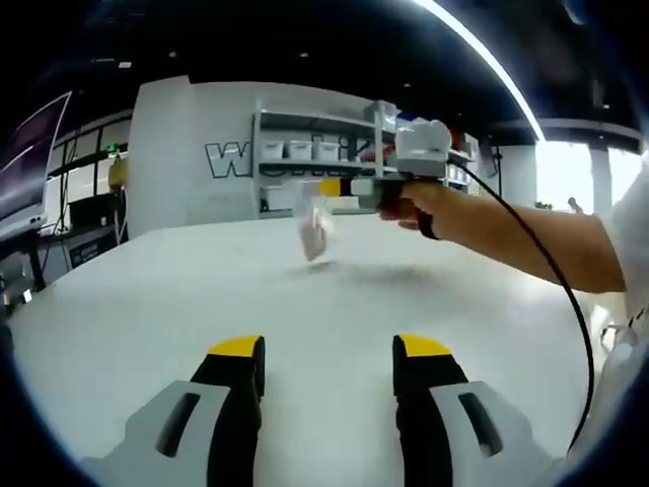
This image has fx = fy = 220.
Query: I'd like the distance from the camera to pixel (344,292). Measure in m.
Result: Around 0.247 m
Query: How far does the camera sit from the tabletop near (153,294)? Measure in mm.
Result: Around 208 mm
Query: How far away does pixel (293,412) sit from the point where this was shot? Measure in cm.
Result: Around 9.0 cm
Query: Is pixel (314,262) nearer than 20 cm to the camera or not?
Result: No
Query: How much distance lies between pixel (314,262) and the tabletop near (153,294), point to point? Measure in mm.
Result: Around 262 mm
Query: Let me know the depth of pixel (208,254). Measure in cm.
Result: Around 41.4 cm
